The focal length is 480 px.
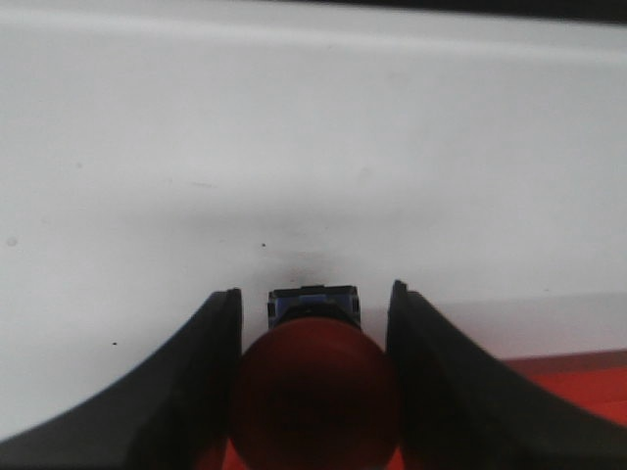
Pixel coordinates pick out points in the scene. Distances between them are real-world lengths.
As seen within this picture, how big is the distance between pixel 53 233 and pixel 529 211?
0.24 m

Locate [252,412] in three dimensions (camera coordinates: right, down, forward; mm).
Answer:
(-12, 40, 97)

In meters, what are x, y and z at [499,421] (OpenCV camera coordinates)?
(0.025, 0.028, 0.065)

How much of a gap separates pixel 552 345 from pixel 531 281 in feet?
0.11

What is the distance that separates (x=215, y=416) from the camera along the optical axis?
0.10m

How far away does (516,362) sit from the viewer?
0.24m

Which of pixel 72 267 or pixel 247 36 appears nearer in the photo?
pixel 72 267

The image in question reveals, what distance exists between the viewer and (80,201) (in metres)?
0.22

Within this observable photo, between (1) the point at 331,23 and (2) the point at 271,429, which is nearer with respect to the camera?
(2) the point at 271,429

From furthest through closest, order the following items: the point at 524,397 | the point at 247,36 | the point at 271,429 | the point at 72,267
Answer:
the point at 247,36, the point at 72,267, the point at 271,429, the point at 524,397

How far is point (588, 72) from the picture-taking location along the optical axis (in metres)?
0.28

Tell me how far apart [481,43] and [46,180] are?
230mm

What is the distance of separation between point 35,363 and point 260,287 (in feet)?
0.33

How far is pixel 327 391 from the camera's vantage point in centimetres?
9.7

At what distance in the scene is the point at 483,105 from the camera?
0.857 feet

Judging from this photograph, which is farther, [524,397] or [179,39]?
[179,39]

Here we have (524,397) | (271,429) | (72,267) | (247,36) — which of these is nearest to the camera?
(524,397)

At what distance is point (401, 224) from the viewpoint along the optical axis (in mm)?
247

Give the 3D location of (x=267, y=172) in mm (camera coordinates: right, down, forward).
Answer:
(-23, -20, 236)

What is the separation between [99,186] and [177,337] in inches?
5.92

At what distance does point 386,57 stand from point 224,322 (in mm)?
191

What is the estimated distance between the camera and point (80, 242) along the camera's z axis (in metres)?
0.22

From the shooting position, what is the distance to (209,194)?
23.0cm
